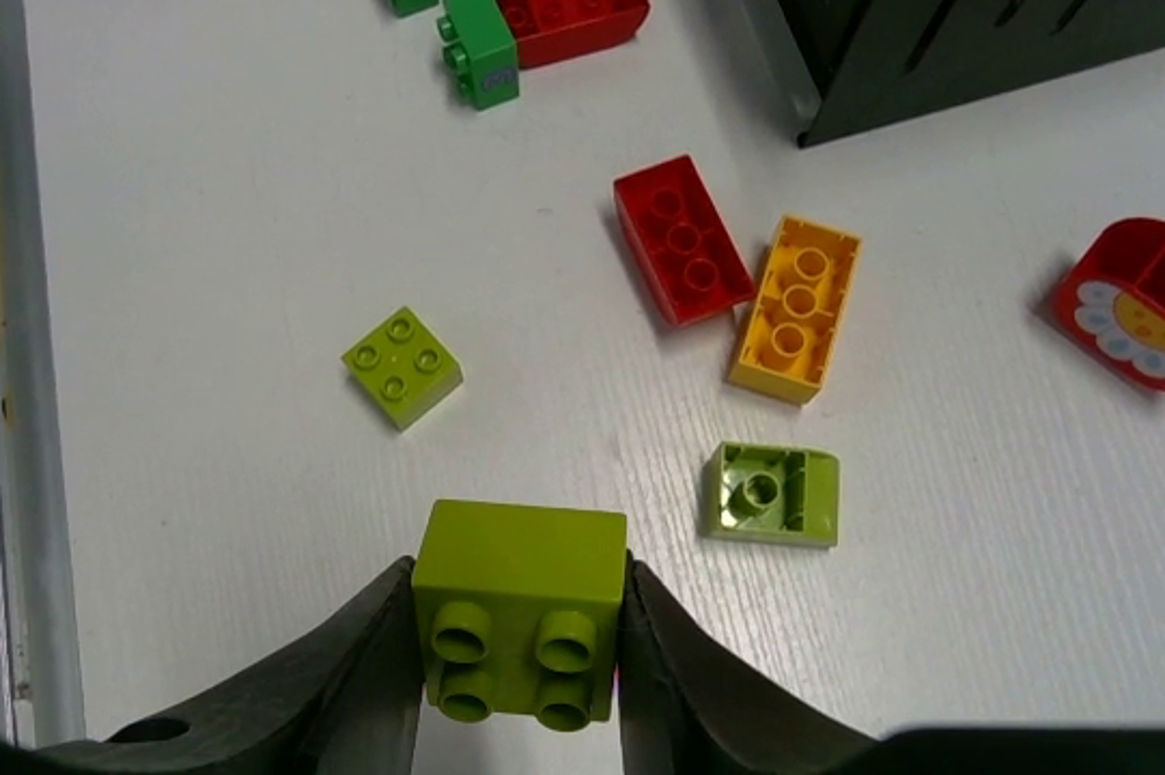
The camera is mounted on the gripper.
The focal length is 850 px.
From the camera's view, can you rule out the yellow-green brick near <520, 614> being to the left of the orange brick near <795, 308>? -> no
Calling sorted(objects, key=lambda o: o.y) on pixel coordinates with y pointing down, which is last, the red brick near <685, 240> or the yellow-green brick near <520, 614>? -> the yellow-green brick
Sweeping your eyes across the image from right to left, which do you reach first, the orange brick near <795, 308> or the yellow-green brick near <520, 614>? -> the orange brick
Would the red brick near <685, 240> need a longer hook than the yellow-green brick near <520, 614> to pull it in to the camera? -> yes
